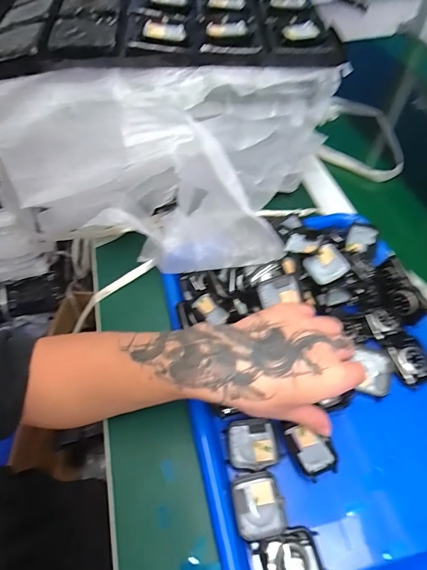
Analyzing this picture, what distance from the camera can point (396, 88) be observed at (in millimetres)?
858

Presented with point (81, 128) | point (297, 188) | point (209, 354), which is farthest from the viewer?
point (297, 188)

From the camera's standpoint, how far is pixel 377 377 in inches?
13.76

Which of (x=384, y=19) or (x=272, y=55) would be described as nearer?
(x=272, y=55)

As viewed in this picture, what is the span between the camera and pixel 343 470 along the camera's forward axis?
0.313m

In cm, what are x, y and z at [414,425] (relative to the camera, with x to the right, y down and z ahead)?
(17.4, 12.0, 32.6)

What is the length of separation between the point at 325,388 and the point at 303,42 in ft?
0.958

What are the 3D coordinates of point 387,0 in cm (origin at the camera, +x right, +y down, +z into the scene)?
(61.0, -99.3, 119.4)

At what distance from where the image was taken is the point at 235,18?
1.060ft

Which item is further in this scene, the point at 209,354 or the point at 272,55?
the point at 272,55

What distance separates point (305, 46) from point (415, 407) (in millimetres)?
338

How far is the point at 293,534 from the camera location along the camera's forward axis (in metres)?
0.284

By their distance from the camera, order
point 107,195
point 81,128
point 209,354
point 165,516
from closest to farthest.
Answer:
1. point 209,354
2. point 165,516
3. point 81,128
4. point 107,195

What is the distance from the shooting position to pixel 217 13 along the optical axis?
327mm

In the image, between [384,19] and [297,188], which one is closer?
[297,188]

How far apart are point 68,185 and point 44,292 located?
0.757 meters

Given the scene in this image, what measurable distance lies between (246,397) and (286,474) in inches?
4.07

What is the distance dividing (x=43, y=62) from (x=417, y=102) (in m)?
0.909

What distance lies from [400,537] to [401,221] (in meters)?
1.992

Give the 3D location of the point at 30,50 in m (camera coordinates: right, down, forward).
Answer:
(-0.160, -0.205, 0.301)

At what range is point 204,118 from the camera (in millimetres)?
348

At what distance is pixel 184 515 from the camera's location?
11.96 inches

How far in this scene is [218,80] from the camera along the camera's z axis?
307 mm
